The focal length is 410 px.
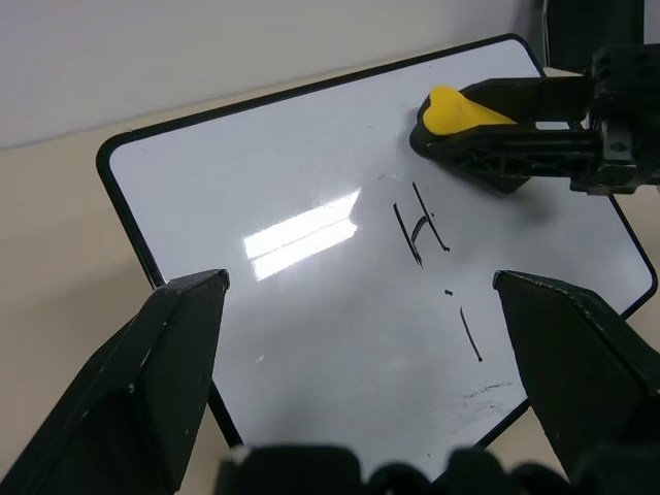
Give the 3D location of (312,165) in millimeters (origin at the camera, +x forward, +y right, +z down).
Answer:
(188, -8, -39)

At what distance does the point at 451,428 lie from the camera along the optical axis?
0.572ft

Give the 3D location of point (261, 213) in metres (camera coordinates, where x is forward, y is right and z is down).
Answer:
(0.171, -0.029, -0.015)

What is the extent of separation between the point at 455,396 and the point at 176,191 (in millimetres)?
147

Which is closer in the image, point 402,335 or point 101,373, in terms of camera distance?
point 101,373

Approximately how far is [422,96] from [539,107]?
0.200ft

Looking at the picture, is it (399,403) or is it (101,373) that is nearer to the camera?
(101,373)

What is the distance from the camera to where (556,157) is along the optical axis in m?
0.186

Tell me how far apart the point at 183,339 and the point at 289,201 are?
112 millimetres

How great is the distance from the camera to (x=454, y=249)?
21.0 centimetres

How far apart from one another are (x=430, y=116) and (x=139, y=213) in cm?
14.8

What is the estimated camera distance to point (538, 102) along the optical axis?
0.687 ft

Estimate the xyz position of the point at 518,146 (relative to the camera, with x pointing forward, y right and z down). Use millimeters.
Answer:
(183, 85, -46)

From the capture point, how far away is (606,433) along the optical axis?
66 mm

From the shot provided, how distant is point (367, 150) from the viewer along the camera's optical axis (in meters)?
0.203

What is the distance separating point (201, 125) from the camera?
0.544 ft

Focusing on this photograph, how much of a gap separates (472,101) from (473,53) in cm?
5.5

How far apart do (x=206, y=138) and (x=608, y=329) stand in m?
0.149

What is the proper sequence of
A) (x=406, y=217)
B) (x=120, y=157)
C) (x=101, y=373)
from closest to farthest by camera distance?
(x=101, y=373)
(x=120, y=157)
(x=406, y=217)

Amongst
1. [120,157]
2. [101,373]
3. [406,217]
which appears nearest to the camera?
[101,373]

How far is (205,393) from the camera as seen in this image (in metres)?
0.086

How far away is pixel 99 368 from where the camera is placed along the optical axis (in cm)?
6.2
